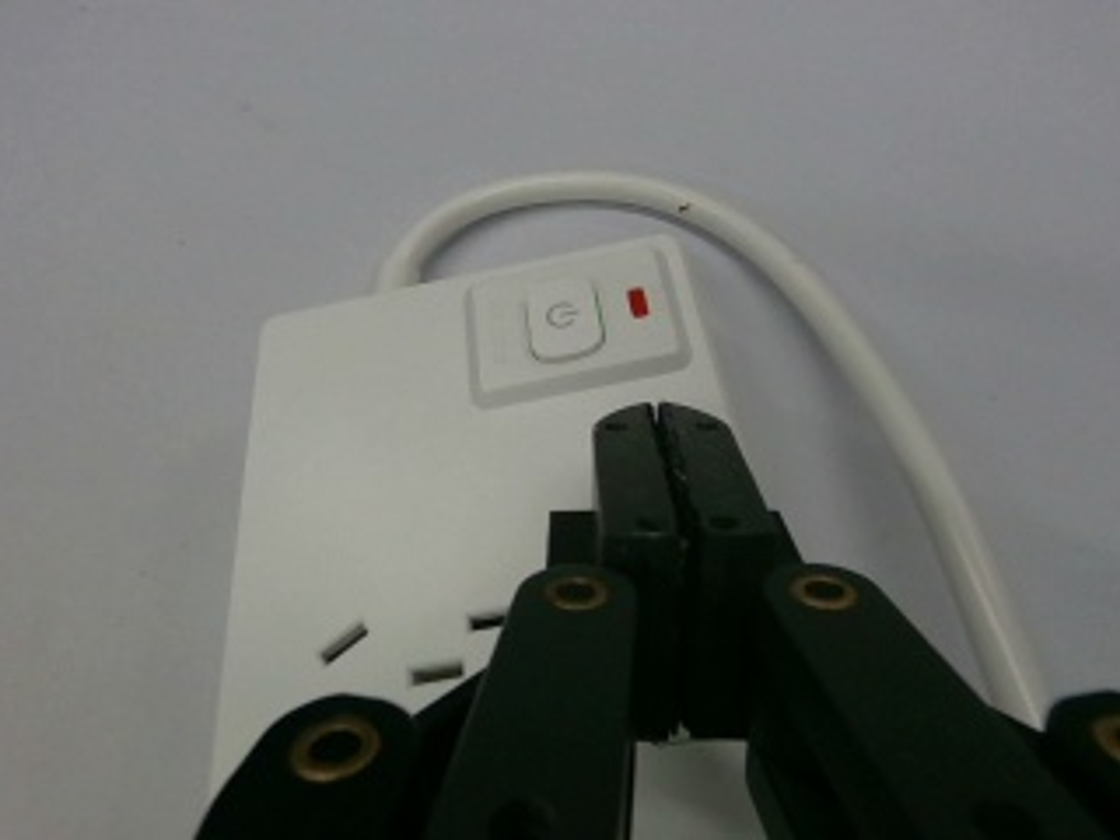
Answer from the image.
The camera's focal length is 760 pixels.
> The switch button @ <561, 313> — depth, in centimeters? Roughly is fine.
Approx. 14 cm
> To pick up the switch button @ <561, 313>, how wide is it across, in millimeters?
Approx. 12 mm
